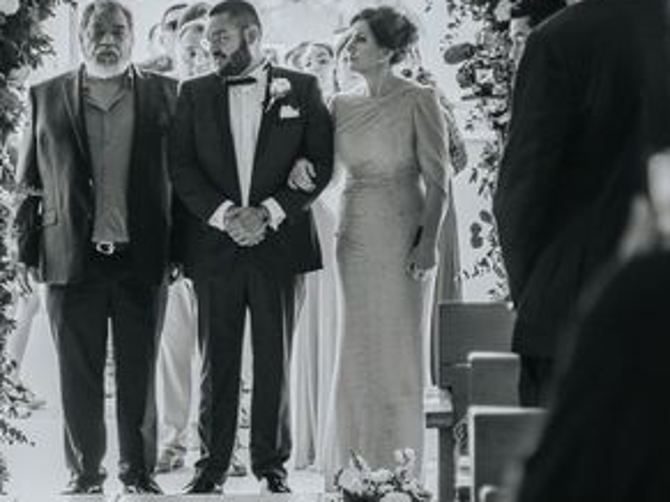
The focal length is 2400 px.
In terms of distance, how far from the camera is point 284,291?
30.3 feet

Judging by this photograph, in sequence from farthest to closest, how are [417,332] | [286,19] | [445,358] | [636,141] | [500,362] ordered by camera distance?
[286,19] → [417,332] → [445,358] → [500,362] → [636,141]

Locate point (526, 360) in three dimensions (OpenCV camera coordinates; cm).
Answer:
(38, 22, 479)

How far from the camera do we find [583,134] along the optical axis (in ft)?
14.6

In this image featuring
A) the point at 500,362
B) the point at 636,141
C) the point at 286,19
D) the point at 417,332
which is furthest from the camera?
the point at 286,19

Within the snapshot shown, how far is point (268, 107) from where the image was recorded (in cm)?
923

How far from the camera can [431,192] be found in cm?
905

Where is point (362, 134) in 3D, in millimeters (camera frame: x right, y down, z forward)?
(104, -439, 9059)

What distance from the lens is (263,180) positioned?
9192 mm

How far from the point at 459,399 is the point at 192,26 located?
450 cm

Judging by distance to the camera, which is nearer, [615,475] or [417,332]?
[615,475]

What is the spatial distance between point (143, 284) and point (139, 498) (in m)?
0.83

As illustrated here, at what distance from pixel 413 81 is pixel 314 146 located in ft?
1.49

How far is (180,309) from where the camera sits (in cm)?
1087

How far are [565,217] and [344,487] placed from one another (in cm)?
290

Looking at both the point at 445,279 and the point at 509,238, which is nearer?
the point at 509,238

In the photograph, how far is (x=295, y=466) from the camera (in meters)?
10.7

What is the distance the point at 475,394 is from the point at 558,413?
140 inches

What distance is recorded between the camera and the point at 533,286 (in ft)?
15.0

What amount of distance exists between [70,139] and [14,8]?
63cm

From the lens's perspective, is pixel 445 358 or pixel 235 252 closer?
pixel 445 358

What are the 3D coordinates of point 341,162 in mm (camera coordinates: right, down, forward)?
(26, -337, 9130)

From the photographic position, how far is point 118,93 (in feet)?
30.6
